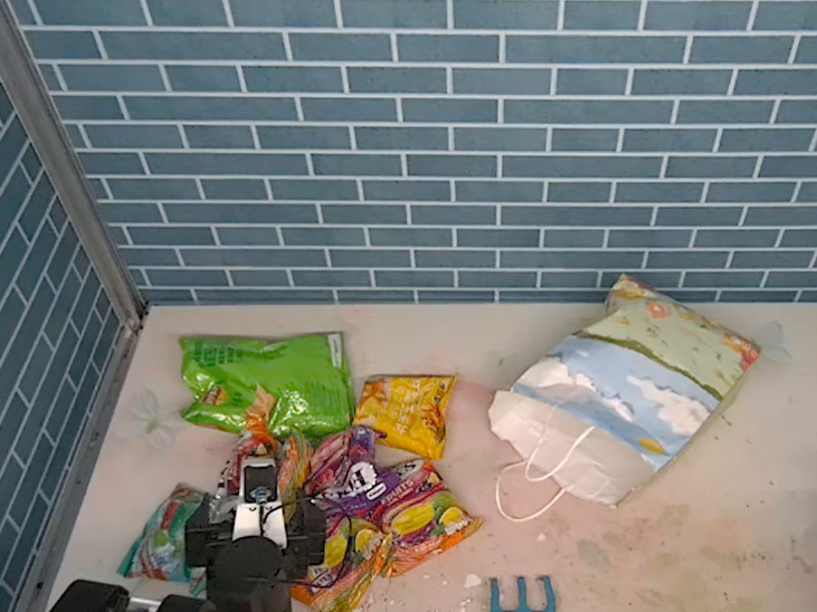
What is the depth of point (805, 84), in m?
1.006
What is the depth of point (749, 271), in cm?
124.1
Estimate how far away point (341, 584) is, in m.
0.932
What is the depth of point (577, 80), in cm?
100.0
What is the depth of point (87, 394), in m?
1.178
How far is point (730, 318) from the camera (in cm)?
124.2
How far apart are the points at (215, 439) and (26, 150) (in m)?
0.430
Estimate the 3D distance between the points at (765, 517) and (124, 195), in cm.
95.7
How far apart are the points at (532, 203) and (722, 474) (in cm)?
44.9
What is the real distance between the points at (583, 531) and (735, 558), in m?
0.182
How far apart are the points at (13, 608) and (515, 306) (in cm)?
77.2
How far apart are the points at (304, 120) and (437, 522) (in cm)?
53.4
